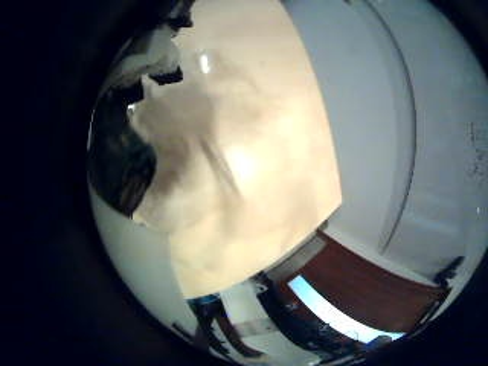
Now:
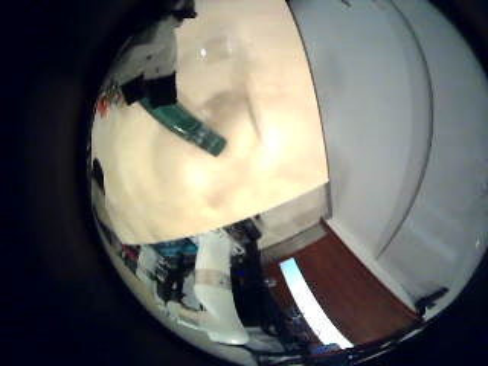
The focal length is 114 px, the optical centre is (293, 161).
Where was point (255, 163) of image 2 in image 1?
[280, 207]
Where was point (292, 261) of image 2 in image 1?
[299, 278]
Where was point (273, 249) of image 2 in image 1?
[277, 271]
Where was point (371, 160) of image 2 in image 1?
[360, 167]
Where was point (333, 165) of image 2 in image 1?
hidden
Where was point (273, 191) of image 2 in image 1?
[298, 228]
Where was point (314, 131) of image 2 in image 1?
[330, 159]
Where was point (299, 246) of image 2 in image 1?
[302, 261]
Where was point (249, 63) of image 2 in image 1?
[262, 86]
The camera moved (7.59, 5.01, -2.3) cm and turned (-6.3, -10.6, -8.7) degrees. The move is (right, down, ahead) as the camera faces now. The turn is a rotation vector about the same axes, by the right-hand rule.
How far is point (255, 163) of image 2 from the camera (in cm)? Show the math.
Match in image 1: (280, 207)
Lens distortion: small
Without the rotation = (280, 207) rotated by (6.3, 10.6, 8.7) degrees = (296, 192)
Parallax in x = 296 - 255 = 41 px
Pixels from centre = 296 - 293 = 3 px
Depth = (focal length * move right - pixels from centre * move ahead) / parallax = (114 * 7.59 - 3 * (-2.3)) / 41 = (865.26 - (-6.9)) / 41 = 872.16 / 41 = 21.3 cm
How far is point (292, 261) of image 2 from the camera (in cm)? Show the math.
Match in image 1: (299, 278)
Lens distortion: too large to triangulate
Depth ~ 106.8 cm
